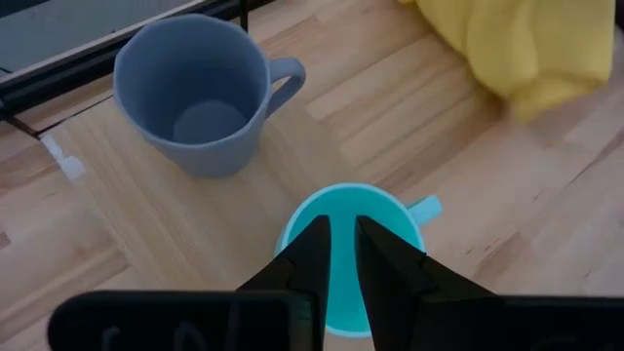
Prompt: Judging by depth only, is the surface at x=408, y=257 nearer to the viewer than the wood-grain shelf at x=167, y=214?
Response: yes

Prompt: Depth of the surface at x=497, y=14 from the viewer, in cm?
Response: ~34.7 centimeters

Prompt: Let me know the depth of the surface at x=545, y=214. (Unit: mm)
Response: ~386 millimeters

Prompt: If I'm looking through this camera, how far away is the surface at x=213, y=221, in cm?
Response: ~25.8 centimeters

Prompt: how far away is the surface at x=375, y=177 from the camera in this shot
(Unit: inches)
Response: ~13.7 inches

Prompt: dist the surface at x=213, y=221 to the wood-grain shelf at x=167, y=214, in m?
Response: ~0.036 meters

